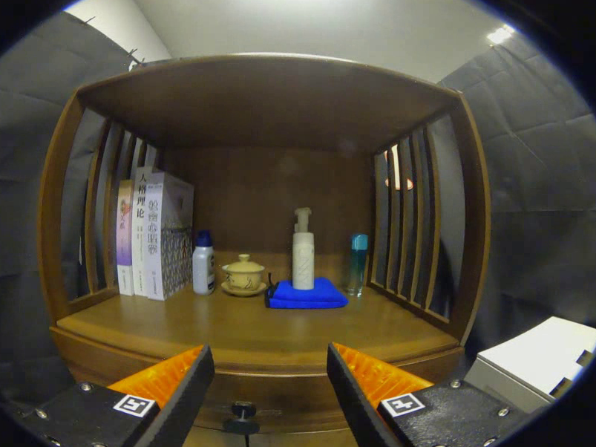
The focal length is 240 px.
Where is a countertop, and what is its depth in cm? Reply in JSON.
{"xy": [263, 333], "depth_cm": 29.8}
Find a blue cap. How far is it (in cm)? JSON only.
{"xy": [205, 238], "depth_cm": 43.7}
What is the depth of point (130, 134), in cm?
37.7
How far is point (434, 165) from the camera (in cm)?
28.9
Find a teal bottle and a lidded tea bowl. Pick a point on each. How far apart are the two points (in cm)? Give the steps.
Teal bottle: at (358, 263), depth ≈ 46.5 cm
Lidded tea bowl: at (243, 275), depth ≈ 43.3 cm
Difference in the image plane ≈ 22.5 cm
Depth difference = 46.5 - 43.3 = 3.2 cm
Straight-line distance = sqrt(difference in the image plane^2 + depth difference^2) = sqrt(22.5^2 + 3.2^2) = 22.7 cm
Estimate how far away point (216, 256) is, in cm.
55.8
